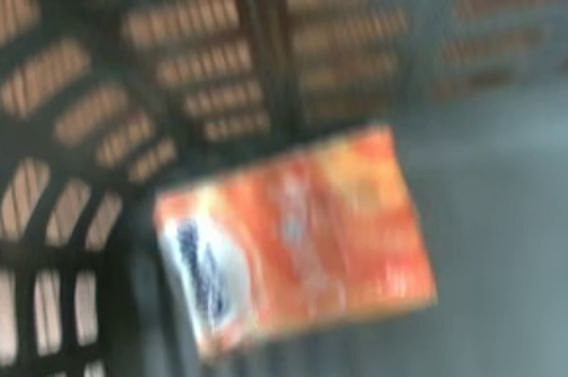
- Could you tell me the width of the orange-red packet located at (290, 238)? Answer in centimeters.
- 5.0 centimeters
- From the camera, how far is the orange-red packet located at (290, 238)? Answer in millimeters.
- 184 millimeters
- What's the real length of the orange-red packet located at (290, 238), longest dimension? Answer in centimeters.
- 7.2 centimeters
